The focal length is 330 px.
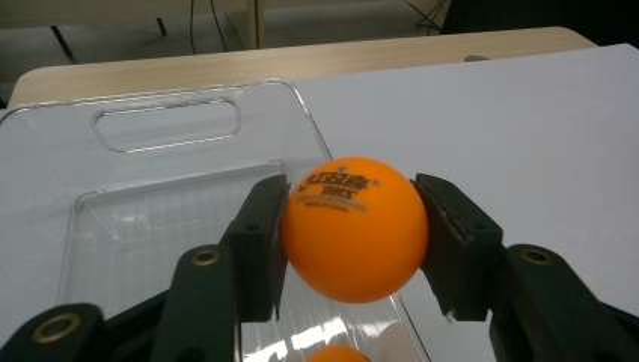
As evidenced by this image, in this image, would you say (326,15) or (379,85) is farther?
(326,15)

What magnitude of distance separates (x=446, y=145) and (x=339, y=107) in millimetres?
108

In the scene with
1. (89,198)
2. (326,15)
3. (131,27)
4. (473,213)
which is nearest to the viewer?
(473,213)

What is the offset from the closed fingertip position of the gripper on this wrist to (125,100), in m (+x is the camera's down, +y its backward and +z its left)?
(-0.054, -0.072, 0.120)

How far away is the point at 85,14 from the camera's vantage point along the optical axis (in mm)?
1161

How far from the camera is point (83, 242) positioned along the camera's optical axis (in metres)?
0.211

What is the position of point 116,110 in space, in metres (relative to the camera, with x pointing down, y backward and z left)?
(-0.041, -0.187, 0.117)

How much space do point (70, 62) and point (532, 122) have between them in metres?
1.707

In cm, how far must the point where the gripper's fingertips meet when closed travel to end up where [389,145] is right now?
19.6

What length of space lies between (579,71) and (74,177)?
0.566 metres

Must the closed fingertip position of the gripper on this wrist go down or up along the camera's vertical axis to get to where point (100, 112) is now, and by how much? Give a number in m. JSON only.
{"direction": "up", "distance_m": 0.047}

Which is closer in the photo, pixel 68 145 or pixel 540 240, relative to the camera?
pixel 68 145

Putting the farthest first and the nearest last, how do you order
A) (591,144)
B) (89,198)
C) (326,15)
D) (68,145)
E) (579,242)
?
(326,15)
(591,144)
(579,242)
(89,198)
(68,145)

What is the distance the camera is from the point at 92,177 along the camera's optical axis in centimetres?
23.2

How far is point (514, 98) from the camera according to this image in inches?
14.50

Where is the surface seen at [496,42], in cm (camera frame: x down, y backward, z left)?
(-21.2, -49.9, -27.2)

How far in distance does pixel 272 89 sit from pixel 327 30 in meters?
1.747

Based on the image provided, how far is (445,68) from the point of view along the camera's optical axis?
391 millimetres

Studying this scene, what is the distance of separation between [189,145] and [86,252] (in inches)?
3.68

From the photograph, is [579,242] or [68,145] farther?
[579,242]

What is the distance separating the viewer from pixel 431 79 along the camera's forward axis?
1.227 ft

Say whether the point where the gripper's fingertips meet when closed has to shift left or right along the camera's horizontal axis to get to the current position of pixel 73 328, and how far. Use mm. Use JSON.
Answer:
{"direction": "left", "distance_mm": 50}

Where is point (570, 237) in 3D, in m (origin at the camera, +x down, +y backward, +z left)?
(0.044, -0.254, -0.196)

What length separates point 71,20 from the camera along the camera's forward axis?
1160 millimetres

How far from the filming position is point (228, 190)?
0.247 meters

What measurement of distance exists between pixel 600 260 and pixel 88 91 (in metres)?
0.484

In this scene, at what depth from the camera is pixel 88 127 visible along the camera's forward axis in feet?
0.636
